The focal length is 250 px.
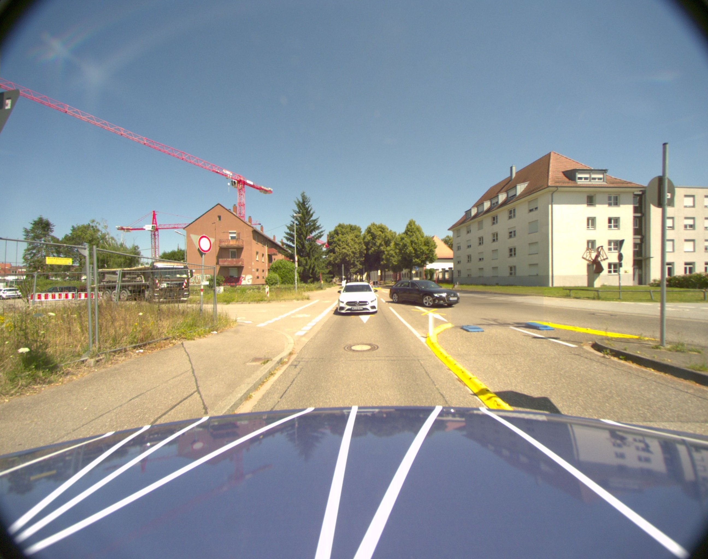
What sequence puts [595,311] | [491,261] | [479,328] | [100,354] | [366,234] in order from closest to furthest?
1. [100,354]
2. [479,328]
3. [595,311]
4. [491,261]
5. [366,234]

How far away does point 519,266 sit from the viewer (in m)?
33.8

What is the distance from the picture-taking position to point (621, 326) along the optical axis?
26.2 feet

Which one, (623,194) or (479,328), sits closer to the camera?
(479,328)

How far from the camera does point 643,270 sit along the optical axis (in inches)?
1205

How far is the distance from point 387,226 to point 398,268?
24.5m

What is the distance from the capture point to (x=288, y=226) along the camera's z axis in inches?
1874

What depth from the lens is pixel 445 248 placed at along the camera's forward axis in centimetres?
7116

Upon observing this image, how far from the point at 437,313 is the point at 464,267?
4082 cm

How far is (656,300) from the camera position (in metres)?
14.2

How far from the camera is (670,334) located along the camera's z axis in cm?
674

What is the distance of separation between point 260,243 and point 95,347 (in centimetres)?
3975

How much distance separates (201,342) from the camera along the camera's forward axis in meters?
6.42

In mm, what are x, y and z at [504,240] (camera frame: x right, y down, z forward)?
(21998, -6223, 36788)

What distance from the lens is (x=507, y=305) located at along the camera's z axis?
7.19 metres

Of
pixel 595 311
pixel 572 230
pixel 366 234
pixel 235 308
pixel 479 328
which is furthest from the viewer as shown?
pixel 366 234

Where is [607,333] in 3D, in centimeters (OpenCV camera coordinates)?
(696, 142, 687)

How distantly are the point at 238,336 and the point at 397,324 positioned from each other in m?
5.25

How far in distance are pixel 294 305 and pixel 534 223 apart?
103 ft

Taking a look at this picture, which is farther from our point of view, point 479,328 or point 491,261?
point 491,261

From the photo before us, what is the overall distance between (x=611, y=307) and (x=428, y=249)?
2915cm

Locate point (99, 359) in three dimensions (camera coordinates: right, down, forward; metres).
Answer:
(-4.36, 1.31, 4.23)
